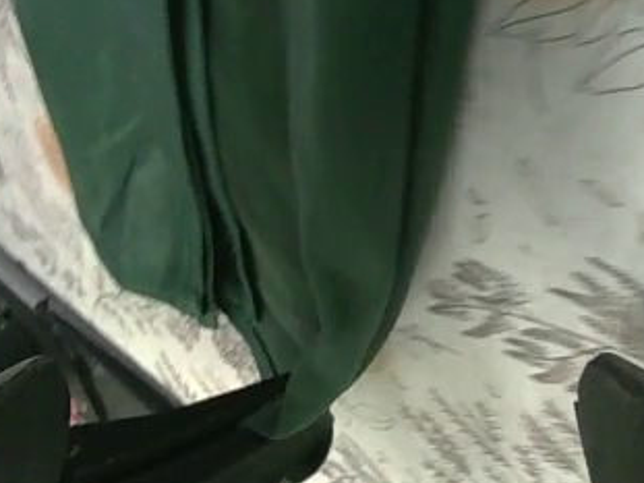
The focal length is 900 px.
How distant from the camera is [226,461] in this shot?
0.659ft

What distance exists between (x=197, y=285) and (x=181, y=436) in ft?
0.280

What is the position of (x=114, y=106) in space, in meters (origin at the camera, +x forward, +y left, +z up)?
(0.265, 0.061, 0.039)

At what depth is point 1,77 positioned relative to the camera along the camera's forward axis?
0.385m

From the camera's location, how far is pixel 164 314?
0.362 metres

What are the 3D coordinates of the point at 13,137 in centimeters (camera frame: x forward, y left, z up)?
(41.8, 14.4, 4.8)

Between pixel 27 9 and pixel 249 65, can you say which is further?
pixel 27 9

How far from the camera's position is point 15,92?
0.375 meters

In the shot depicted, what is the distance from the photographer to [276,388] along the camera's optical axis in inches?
8.60

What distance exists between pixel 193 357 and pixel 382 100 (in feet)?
0.719

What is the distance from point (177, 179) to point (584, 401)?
0.143 metres

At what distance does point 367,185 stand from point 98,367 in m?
0.379

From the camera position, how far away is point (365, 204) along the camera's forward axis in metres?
0.178

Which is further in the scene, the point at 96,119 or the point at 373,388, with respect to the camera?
the point at 96,119

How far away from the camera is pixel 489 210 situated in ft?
0.544

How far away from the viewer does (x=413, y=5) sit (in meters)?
0.148

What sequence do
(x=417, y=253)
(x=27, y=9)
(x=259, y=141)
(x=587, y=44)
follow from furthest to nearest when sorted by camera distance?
(x=27, y=9), (x=259, y=141), (x=417, y=253), (x=587, y=44)

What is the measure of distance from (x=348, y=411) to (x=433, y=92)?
13.1 cm

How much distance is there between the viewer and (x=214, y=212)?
249 mm

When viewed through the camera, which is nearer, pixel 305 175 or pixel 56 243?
pixel 305 175

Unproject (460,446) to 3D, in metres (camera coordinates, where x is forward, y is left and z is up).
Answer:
(0.220, -0.034, -0.051)

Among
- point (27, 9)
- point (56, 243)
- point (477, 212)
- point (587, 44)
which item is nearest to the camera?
point (587, 44)

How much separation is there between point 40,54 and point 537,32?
0.194 meters
